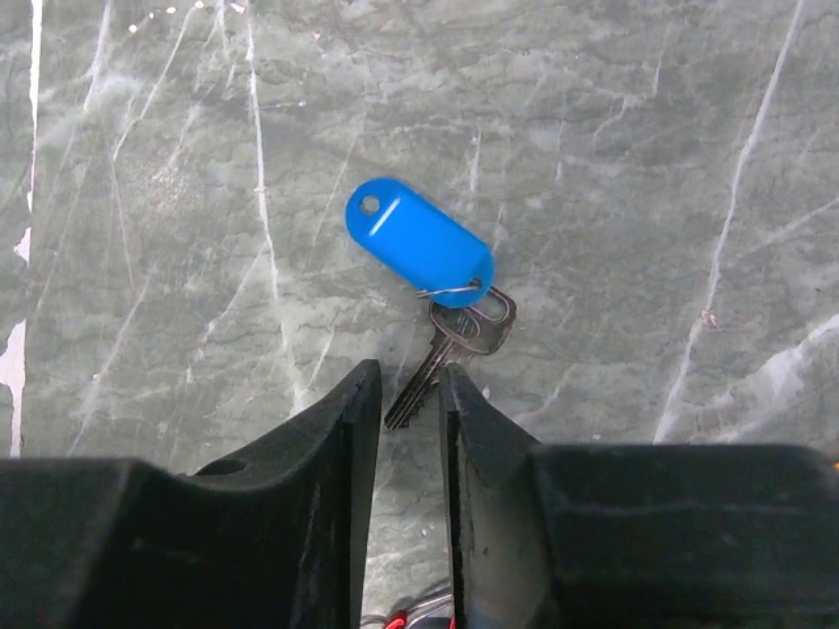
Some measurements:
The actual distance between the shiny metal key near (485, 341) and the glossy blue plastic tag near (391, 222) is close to 4.4 cm.
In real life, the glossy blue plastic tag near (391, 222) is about 4.8 cm long.
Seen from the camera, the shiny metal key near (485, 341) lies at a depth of 15.2 cm.
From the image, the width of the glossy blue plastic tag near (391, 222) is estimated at 2.2 cm.
